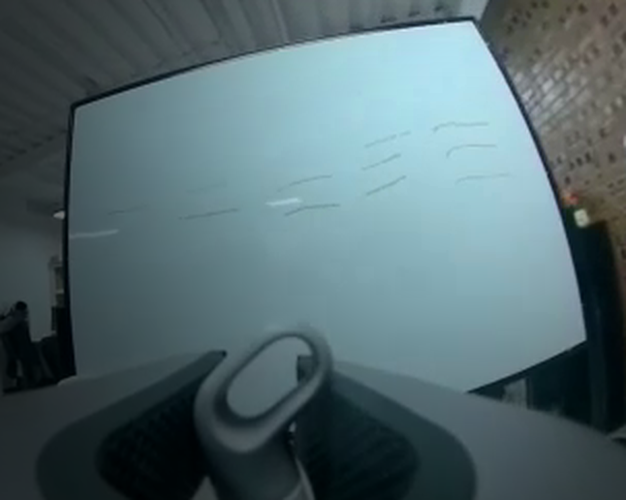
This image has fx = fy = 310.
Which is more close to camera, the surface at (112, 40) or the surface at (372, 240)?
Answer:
surface at (372, 240)
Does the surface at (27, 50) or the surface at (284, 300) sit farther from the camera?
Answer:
surface at (27, 50)
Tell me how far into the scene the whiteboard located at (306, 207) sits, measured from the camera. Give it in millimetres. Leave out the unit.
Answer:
651
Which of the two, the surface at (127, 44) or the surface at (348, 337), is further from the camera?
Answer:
surface at (127, 44)
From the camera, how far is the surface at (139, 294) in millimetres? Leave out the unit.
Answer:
627
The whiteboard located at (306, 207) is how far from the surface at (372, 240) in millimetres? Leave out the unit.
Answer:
153
